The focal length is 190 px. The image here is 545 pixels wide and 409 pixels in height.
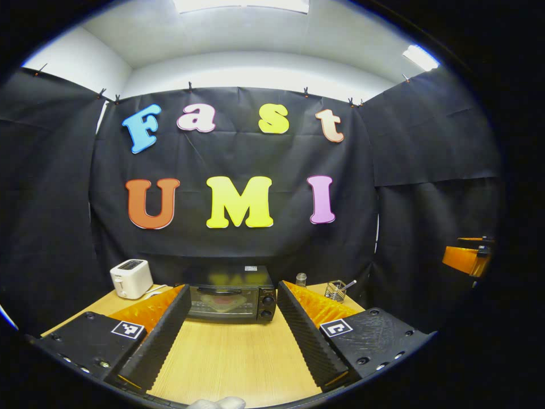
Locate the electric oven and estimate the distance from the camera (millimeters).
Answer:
[232, 295], 488 millimeters

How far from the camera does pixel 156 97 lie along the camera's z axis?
0.811m

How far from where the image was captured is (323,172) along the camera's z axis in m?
1.031

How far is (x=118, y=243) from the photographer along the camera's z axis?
694mm

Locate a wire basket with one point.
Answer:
(336,290)

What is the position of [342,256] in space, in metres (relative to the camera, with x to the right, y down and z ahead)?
(0.445, 0.351, 1.022)

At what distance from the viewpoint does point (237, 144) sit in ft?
3.160

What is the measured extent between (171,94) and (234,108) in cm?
45.6

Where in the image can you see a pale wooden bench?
[232,358]

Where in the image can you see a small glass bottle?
(301, 279)

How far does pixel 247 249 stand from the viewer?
2.978ft

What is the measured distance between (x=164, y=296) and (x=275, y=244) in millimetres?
866

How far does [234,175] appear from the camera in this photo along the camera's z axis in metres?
0.949

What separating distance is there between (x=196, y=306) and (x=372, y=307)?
3.703 feet

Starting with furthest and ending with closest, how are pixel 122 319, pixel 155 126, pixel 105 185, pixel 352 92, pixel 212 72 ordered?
pixel 352 92, pixel 212 72, pixel 155 126, pixel 105 185, pixel 122 319

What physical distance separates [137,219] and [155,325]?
37.13 inches

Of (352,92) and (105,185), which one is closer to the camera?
(105,185)

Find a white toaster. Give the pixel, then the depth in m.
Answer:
(131,278), 0.517 m

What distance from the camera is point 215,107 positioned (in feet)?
3.047

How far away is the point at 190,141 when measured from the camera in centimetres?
89.0

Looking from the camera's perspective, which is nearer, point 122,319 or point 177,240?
point 122,319

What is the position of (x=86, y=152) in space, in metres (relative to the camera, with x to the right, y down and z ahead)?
(-0.992, -0.351, 0.554)
